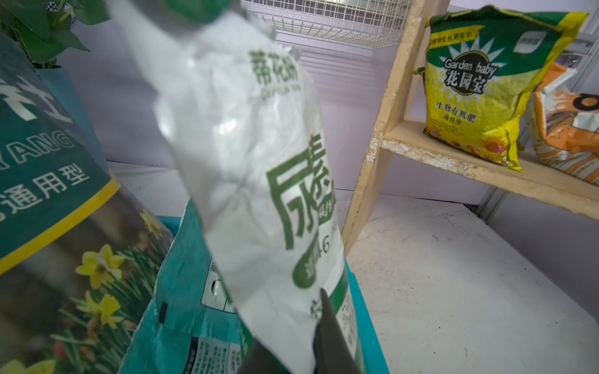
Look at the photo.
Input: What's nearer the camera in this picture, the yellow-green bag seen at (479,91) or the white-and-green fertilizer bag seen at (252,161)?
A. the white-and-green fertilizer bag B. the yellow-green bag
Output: A. the white-and-green fertilizer bag
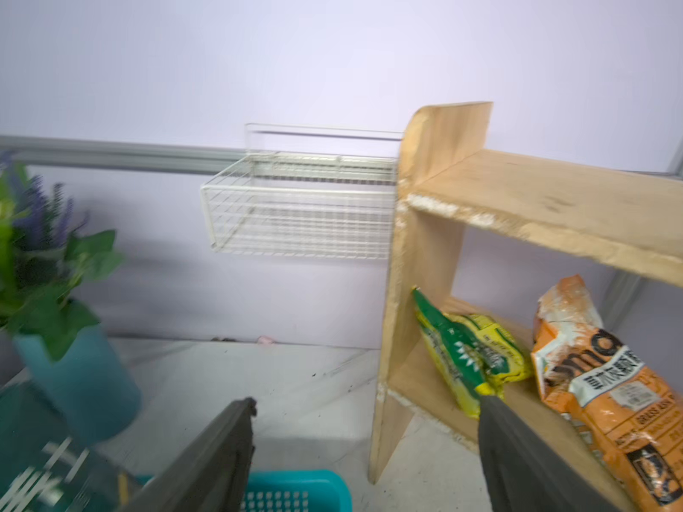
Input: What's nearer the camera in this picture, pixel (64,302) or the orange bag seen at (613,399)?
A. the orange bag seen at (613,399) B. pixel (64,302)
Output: A. the orange bag seen at (613,399)
